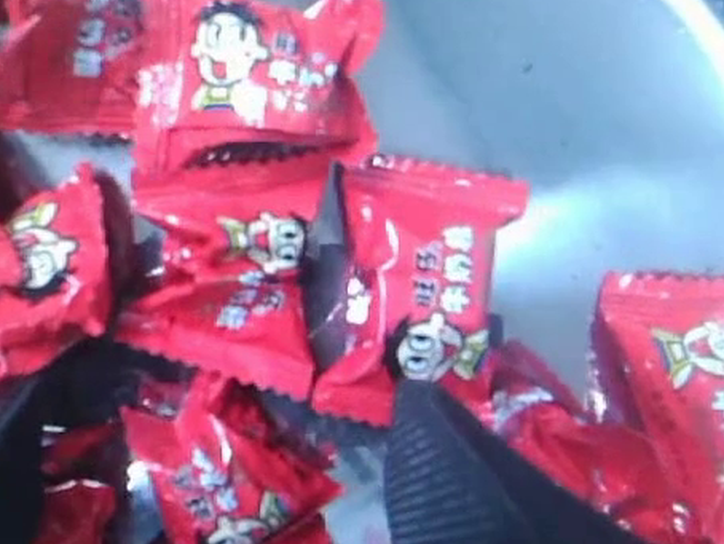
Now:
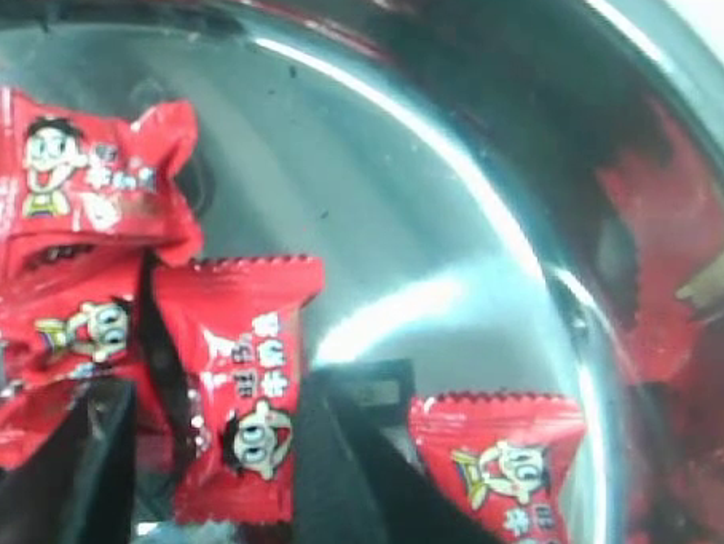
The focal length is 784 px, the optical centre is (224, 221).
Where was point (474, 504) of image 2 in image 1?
[676, 383]
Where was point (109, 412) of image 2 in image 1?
on the gripper
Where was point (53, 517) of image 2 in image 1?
on the gripper
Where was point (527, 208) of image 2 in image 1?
out of view
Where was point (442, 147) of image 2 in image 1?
out of view
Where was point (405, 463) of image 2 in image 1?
on the gripper
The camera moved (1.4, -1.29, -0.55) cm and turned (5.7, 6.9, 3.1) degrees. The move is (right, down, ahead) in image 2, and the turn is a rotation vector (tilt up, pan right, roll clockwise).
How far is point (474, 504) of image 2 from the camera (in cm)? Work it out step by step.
Same point in image 1: (676, 383)
Lens distortion: small
With the camera's turn undone = (676, 383) rotated by (-5.7, -6.9, -3.1) degrees = (576, 432)
Parallax in x = 576 - 474 = 102 px
Pixels from centre = 576 - 224 = 352 px
Depth = (focal length * move right - pixels from centre * move ahead) / parallax = (784 * 1.4 - 352 * (-0.55)) / 102 = (1097.6 - (-193.6)) / 102 = 1291.2 / 102 = 12.7 cm
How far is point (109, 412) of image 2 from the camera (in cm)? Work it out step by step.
Same point in image 1: it moves with the camera, so can't triangulate
Depth by eye: about 10.0 cm
